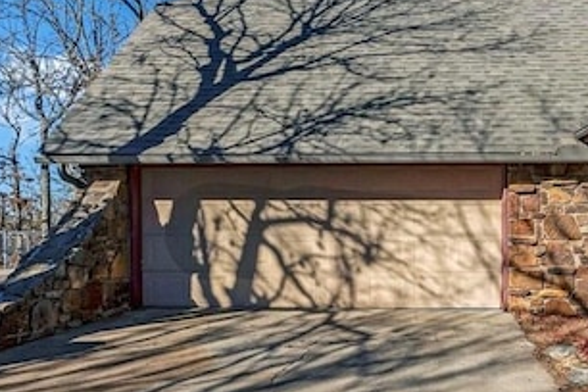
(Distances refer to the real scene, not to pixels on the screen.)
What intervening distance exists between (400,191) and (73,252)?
443cm

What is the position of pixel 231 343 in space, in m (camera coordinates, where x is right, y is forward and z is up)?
(-0.67, 7.55, -1.68)

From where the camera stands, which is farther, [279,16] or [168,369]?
[279,16]

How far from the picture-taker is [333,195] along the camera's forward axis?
9705mm

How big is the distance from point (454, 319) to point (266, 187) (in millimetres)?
3473

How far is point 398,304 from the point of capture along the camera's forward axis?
31.1 ft

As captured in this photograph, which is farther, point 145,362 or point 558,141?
point 558,141

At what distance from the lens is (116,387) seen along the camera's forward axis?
5.88 m

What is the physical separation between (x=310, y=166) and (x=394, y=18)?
4.03 meters

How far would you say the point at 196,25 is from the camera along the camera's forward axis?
41.9 feet

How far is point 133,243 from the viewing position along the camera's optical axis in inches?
404

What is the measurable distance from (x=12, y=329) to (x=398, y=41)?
7.35 meters

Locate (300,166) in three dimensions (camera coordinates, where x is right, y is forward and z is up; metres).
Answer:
(0.14, 9.70, 0.44)

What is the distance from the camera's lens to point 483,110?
916 centimetres

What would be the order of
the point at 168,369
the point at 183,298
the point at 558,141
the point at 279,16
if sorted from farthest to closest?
the point at 279,16
the point at 183,298
the point at 558,141
the point at 168,369

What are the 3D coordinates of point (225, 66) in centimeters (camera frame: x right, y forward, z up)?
(-109, 1154, 221)

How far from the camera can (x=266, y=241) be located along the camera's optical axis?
9.92m

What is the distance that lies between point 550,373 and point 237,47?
8458 millimetres

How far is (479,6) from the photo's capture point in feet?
38.7

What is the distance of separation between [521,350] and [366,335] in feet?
6.39

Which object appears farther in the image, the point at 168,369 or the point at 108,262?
the point at 108,262

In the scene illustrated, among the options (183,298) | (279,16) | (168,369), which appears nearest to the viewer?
(168,369)

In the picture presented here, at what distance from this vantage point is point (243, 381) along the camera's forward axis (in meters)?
5.83
